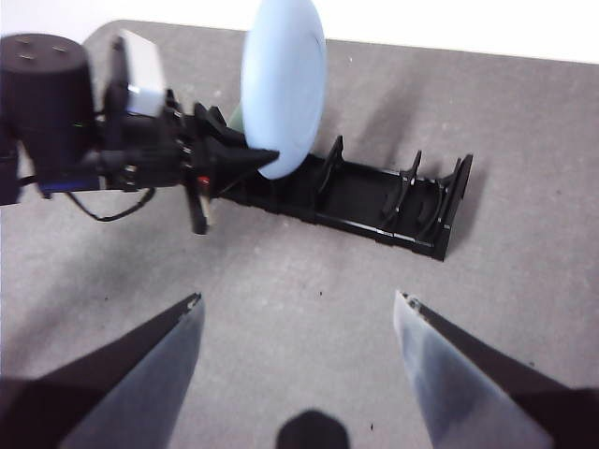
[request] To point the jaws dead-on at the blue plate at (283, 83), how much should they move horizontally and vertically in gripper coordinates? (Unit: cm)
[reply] left 2.4 cm, up 4.9 cm
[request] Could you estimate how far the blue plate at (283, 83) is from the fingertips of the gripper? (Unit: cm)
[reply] about 35.2 cm
